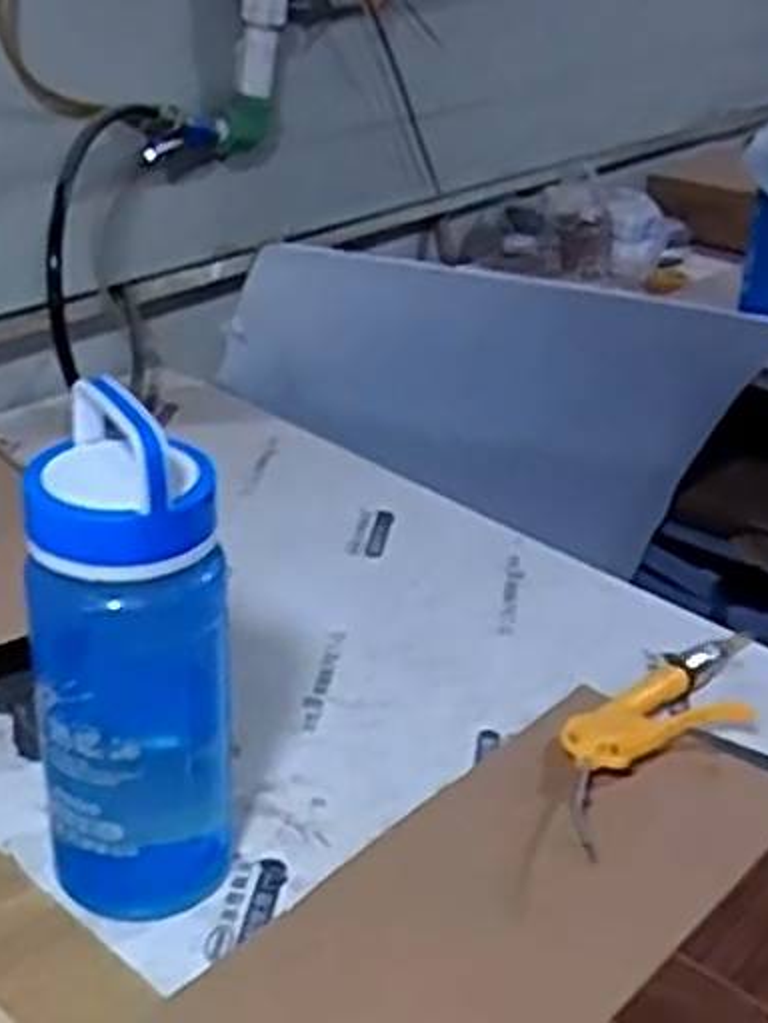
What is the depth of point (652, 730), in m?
0.872
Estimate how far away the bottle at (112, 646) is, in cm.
69.0
